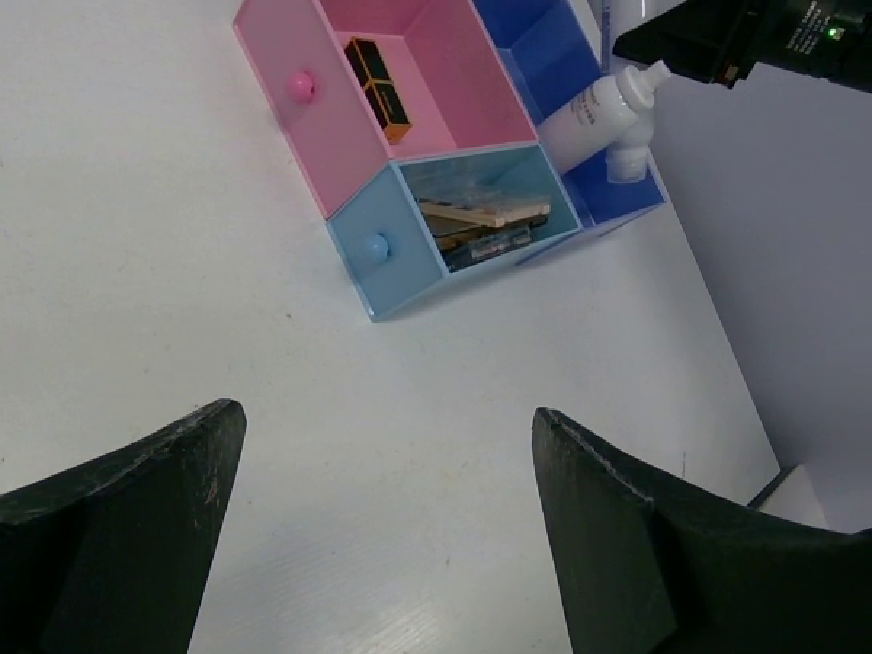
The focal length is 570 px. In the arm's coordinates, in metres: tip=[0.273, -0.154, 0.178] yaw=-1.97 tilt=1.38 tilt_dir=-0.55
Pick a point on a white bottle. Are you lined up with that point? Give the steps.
White bottle: at (608, 108)
Where the gripper would land if lowered vertically: (183, 508)
Offset right in the picture ≈ 0.210 m
Offset up in the picture ≈ 0.289 m
Picture right, in the arm's axes = (cos(yaw), sin(yaw)) = (cos(-1.97), sin(-1.97)) = (-0.389, -0.921)
Picture up, in the arm's axes = (-sin(yaw), cos(yaw)) = (0.921, -0.389)
Move = offset right × picture right + offset up × picture up = 0.210 × (-0.389, -0.921) + 0.289 × (0.921, -0.389) = (0.184, -0.306) m
New position = tip + move = (0.273, -0.154) + (0.184, -0.306) = (0.457, -0.460) m
Distance to move = √(0.184² + (-0.306)²) = 0.357 m
Lined up (within 0.02 m)? 0.357 ≥ 0.02, so no
